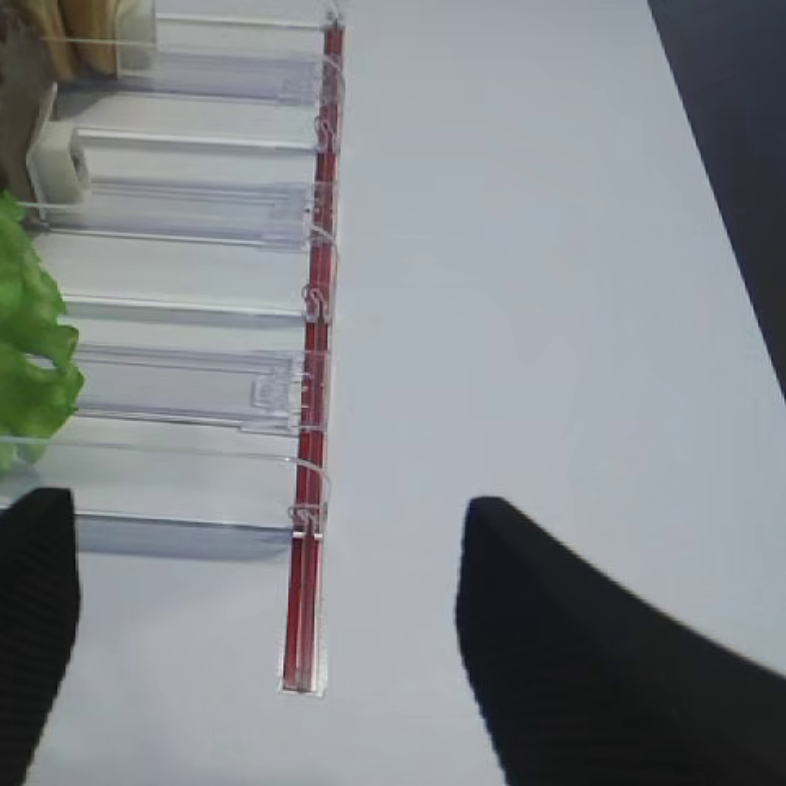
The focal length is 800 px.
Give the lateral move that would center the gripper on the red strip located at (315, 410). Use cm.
right: 1.7 centimeters
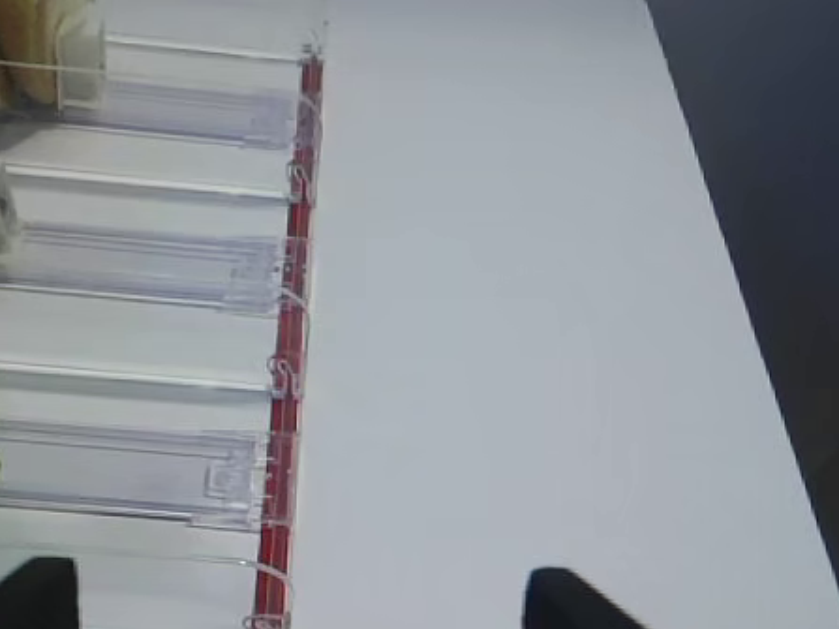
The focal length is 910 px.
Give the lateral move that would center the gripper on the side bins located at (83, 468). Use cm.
left: 8.2 centimeters
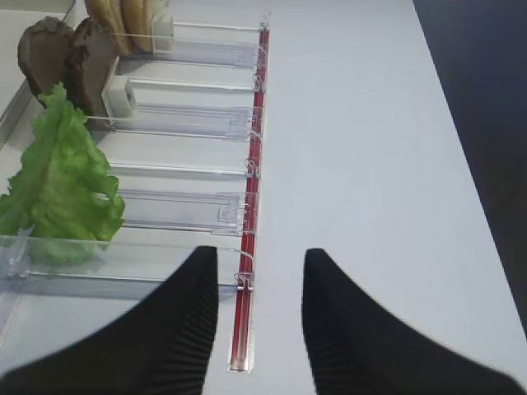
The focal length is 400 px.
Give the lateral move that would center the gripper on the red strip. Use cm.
left: 1.2 centimeters
